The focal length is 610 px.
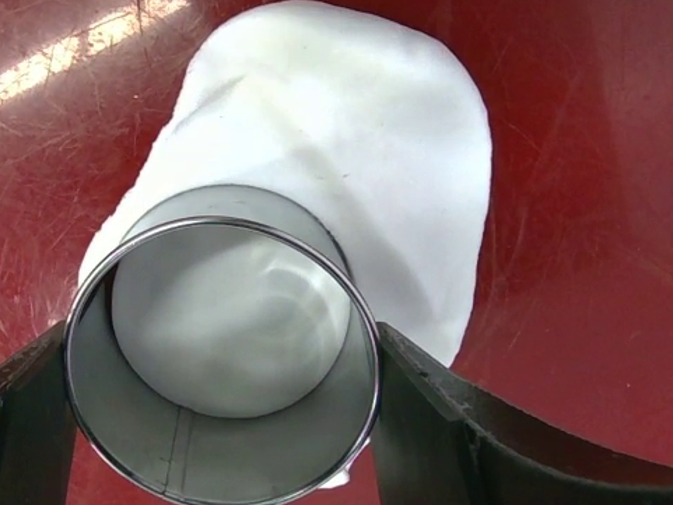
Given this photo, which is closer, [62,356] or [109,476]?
[62,356]

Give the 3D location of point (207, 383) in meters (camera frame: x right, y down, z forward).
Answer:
(-0.032, 0.033, 0.148)

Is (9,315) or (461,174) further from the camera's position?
(9,315)

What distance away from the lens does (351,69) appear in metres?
0.125

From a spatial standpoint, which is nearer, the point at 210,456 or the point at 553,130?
the point at 210,456

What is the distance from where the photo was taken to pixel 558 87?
163 mm

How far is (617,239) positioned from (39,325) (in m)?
0.167

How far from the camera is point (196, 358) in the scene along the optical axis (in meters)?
0.146

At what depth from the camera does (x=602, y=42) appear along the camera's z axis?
0.161 meters

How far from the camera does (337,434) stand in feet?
0.445

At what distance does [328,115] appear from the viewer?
0.421 ft

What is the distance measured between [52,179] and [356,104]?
87mm

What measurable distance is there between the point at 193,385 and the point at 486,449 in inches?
3.38

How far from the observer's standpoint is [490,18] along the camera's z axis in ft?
0.512

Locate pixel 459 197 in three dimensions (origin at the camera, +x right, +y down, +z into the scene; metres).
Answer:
(0.026, -0.012, 0.140)

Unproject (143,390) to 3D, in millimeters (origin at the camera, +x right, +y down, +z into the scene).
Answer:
(-48, 35, 145)

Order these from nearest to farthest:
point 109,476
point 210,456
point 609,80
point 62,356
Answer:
point 62,356, point 210,456, point 609,80, point 109,476

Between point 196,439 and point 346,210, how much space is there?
2.60 inches

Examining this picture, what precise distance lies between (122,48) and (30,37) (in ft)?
0.078

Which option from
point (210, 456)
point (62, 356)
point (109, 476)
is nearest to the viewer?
point (62, 356)

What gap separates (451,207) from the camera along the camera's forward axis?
0.140m

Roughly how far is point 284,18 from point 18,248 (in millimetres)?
100

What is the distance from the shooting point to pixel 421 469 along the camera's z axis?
10.9 centimetres
